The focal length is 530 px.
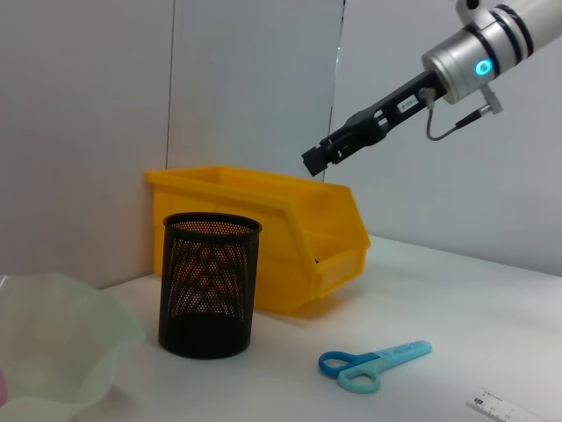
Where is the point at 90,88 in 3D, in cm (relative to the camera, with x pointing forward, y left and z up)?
(50.8, 17.3, 11.7)

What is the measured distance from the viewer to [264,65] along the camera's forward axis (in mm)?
748

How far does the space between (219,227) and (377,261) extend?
1.148 ft

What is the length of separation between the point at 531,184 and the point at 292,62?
1.319 feet

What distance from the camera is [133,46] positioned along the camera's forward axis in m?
0.54

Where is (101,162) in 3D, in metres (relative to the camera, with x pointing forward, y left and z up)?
(0.534, 0.172, 0.050)

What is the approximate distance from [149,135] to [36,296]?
23.2cm

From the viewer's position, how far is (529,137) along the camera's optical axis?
0.80 metres

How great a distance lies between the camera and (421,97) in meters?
0.52

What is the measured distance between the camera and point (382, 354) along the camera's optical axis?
1.488ft

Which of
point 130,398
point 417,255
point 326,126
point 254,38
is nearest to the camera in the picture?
point 130,398

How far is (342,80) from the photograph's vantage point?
0.93 metres

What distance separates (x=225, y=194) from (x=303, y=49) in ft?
1.27

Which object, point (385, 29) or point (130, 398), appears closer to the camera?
point (130, 398)

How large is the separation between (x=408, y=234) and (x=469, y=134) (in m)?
0.19

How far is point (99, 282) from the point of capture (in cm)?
56.1

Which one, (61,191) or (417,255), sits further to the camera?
(417,255)

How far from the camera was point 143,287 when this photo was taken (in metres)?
0.58

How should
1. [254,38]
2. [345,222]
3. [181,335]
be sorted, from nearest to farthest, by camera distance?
1. [181,335]
2. [345,222]
3. [254,38]

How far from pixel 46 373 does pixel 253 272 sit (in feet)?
0.56

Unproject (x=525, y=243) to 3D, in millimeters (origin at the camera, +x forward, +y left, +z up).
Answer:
(824, -383, -48)

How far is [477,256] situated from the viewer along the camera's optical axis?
0.86 metres
